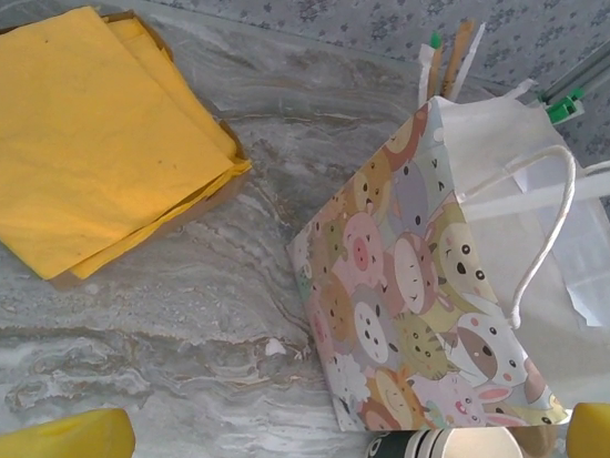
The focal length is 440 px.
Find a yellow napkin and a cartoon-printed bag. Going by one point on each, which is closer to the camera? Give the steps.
Yellow napkin: at (93, 154), depth ≈ 37.6 cm
Cartoon-printed bag: at (414, 287), depth ≈ 28.8 cm
Compare the depths: 28.8 < 37.6
Answer: cartoon-printed bag
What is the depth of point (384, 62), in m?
0.67
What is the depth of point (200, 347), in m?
0.42
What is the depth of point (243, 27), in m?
0.57
